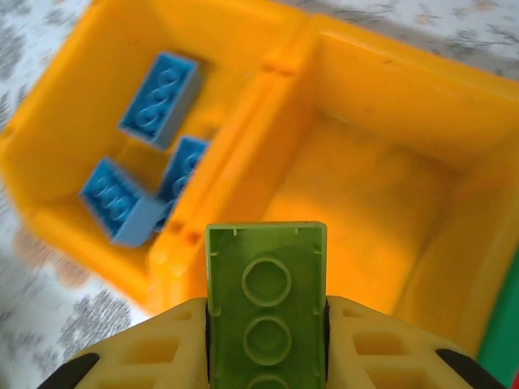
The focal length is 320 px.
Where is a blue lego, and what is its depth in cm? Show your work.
Position in the image: (156, 113)
Edges: (141, 139), (186, 58)
Size in pixels = √((186 − 141)² + (139 − 58)²) = 93 px
Real size ≈ 6.4 cm
Distance = focal length × real size / size in pixels = 320 × 6.4 / 93 = 22.0 cm
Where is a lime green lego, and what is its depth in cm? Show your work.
Position in the image: (268, 267)
Edges: (208, 305), (324, 305)
Size in pixels = 324 − 208 = 116 px
Real size ≈ 3.0 cm
Distance = focal length × real size / size in pixels = 320 × 3.0 / 116 = 8.3 cm
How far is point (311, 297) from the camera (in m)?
0.084
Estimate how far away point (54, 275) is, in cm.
23.1
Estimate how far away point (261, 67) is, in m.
0.152
